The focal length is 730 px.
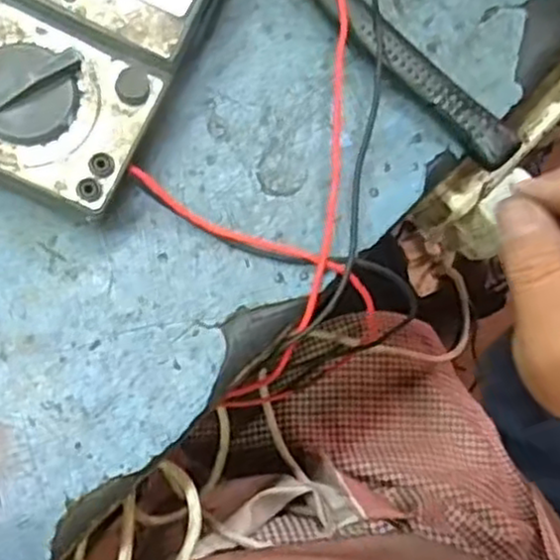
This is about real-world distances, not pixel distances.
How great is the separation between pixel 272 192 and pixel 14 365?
5.93 inches

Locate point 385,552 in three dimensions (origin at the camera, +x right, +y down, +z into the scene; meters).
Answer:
(0.056, 0.148, 0.404)

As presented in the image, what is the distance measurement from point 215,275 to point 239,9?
148 mm

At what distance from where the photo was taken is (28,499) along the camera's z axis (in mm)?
312

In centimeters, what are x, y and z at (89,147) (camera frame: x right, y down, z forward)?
(-8.6, -5.9, 32.3)

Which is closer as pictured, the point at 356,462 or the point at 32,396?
the point at 32,396

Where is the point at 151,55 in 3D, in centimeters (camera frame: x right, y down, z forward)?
(-5.9, -10.2, 33.0)

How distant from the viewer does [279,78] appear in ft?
1.27

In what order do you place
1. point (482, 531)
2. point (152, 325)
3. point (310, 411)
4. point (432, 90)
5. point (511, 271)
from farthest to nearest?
point (310, 411), point (482, 531), point (432, 90), point (152, 325), point (511, 271)

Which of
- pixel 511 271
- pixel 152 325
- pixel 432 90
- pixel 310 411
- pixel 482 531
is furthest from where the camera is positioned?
pixel 310 411

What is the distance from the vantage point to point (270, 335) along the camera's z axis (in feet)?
1.16

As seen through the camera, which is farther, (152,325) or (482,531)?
(482,531)

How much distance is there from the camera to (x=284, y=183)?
372 millimetres

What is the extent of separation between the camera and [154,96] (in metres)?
0.34

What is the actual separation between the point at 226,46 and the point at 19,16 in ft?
0.36

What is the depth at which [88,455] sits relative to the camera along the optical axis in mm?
320

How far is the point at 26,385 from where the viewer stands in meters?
0.33

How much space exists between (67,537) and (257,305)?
13.6 cm

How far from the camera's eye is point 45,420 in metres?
0.32

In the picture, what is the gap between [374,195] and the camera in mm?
375

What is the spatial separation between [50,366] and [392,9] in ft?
0.86

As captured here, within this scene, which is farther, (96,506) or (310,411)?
(310,411)

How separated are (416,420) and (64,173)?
1.284 ft
